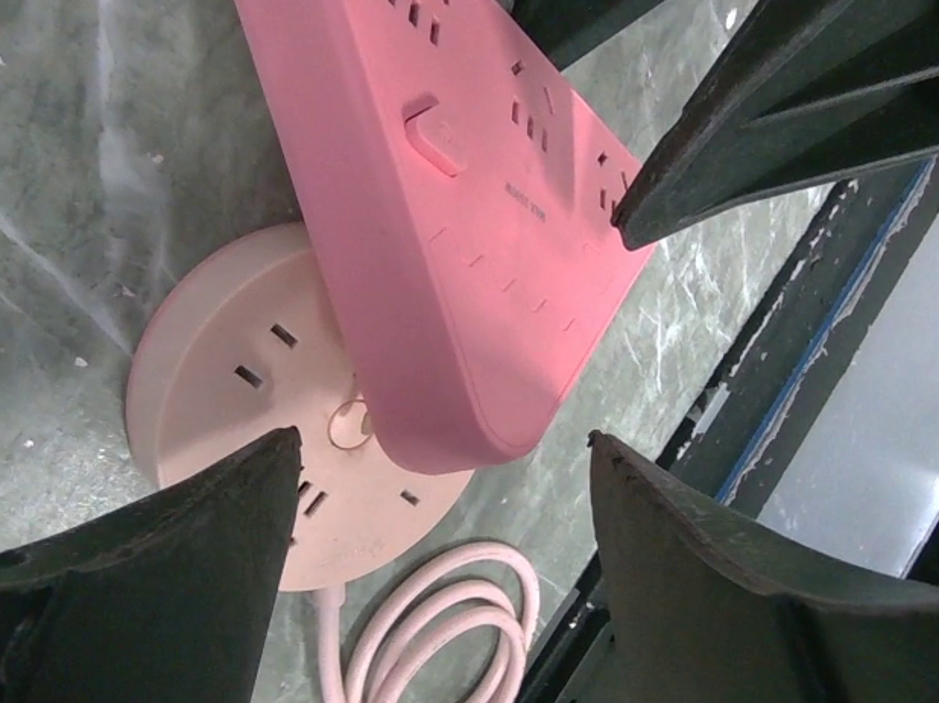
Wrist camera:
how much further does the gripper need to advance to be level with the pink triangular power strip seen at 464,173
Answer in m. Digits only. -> 0.043
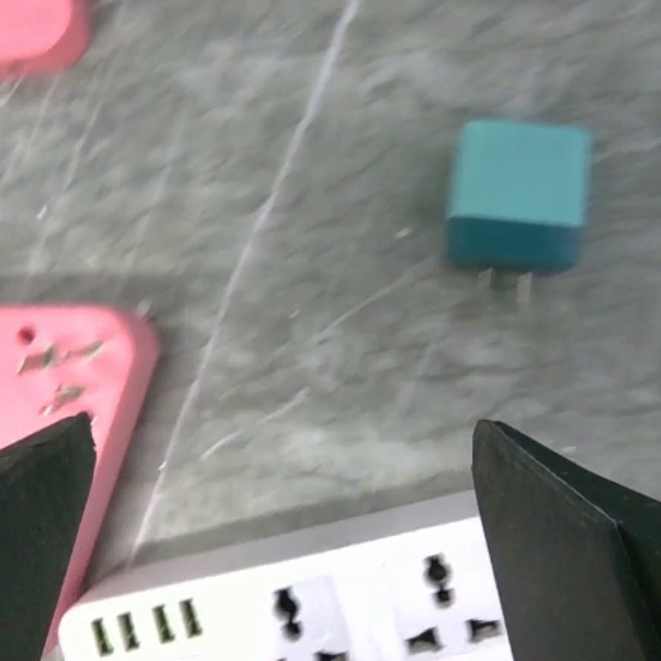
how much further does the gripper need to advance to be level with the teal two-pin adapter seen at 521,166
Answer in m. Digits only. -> 0.095
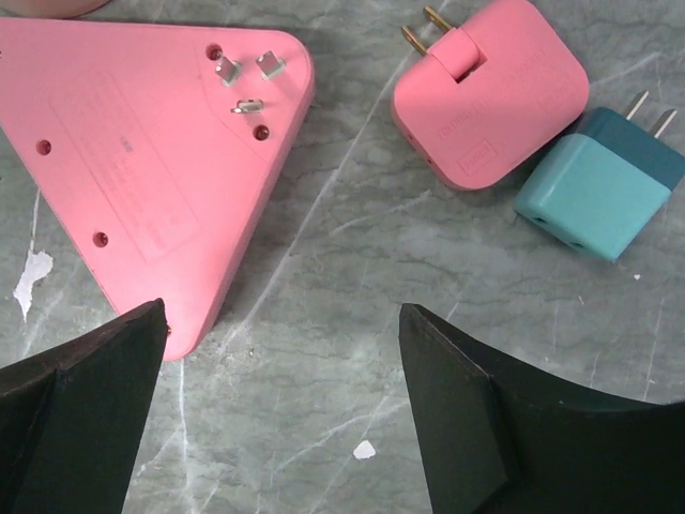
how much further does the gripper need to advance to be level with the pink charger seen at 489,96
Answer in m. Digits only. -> 0.080
